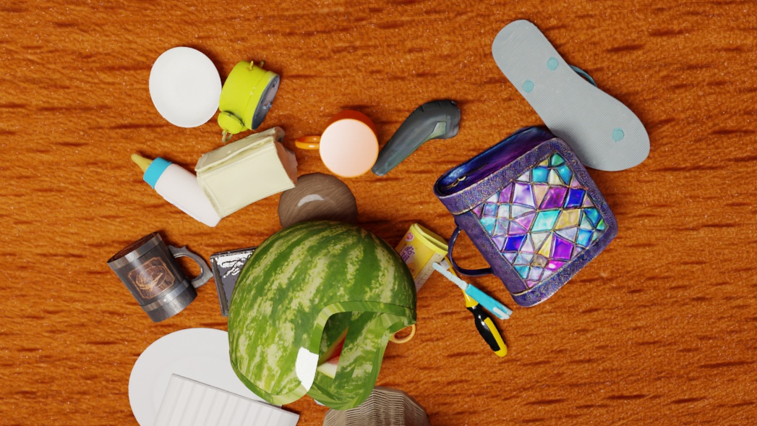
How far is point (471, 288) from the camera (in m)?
0.995
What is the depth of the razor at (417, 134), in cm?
93.7
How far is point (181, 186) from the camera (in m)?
0.907
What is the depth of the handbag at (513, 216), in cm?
94.0
